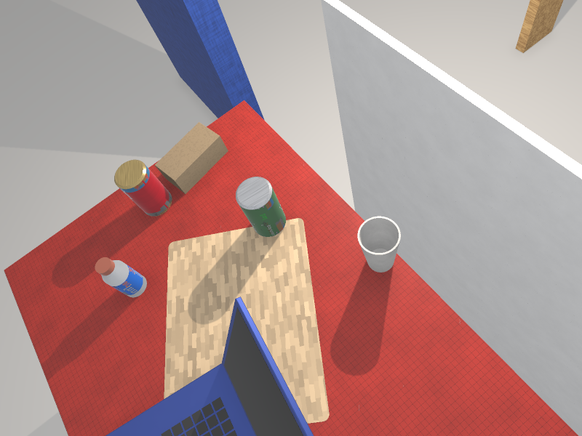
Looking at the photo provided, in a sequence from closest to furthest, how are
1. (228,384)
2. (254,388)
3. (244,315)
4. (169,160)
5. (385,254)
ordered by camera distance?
1. (244,315)
2. (254,388)
3. (385,254)
4. (228,384)
5. (169,160)

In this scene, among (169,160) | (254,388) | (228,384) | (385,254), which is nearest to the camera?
(254,388)

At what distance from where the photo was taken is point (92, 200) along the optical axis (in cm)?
221.8

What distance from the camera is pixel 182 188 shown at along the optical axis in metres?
0.937

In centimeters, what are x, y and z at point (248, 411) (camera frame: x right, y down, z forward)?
(-6.6, 30.1, 69.6)

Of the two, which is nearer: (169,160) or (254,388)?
(254,388)

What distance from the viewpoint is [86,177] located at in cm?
229.5

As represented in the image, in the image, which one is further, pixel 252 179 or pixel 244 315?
pixel 252 179

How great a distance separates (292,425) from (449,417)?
10.86 inches

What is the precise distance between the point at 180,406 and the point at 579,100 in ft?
6.631

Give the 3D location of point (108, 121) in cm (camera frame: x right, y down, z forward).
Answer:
(-100.0, -52.7, 244.9)

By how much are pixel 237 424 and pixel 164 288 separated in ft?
0.954

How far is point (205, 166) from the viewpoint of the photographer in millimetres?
954

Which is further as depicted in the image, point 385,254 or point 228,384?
point 228,384

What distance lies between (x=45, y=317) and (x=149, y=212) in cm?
28.8

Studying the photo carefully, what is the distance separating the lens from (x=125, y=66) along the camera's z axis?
2.630 m

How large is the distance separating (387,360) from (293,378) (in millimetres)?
156

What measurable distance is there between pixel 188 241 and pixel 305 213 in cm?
24.2

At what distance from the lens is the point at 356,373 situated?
0.724m

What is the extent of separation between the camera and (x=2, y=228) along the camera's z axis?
225.3 cm

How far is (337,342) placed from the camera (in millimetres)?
752

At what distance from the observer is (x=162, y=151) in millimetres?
2271

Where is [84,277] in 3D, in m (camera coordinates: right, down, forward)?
(-0.419, 0.121, 0.912)
